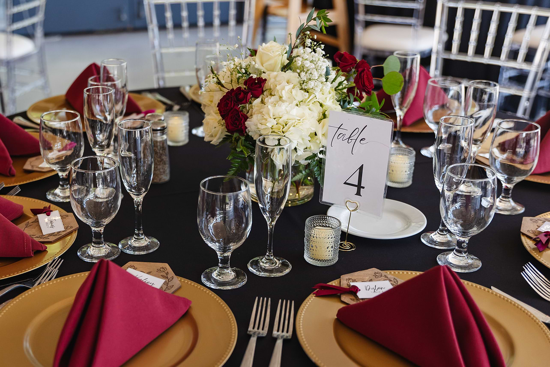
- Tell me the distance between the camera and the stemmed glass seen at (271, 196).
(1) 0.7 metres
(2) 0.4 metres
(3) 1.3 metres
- (3)
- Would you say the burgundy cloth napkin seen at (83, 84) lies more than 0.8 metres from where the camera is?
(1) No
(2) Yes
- (2)
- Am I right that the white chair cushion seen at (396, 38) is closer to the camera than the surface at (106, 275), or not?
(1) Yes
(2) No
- (2)
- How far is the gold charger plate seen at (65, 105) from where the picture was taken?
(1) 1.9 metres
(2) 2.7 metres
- (1)
